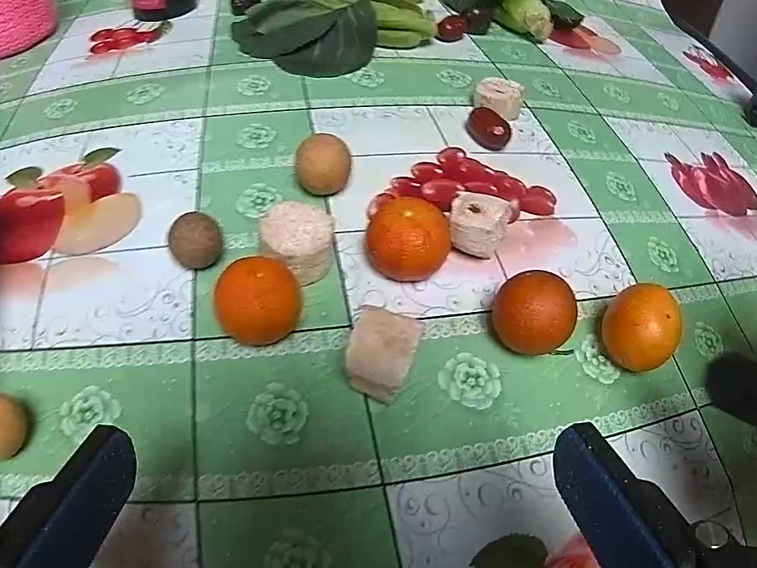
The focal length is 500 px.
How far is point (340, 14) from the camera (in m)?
0.285
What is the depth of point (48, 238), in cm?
20.0
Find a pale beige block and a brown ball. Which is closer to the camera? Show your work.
Pale beige block: at (382, 339), depth ≈ 15.2 cm
Brown ball: at (194, 237), depth ≈ 18.2 cm
Compare the depths: 15.2 < 18.2
Closer to the camera: pale beige block
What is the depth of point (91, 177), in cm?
22.5
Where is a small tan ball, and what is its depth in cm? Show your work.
Position in the image: (324, 163)
Edge pixels: (323, 133), (323, 195)
Span in pixels = 195 − 133 = 62 px
Real span ≈ 2.7 cm
Distance = focal length × real span / span in pixels = 500 × 2.7 / 62 = 21.8 cm
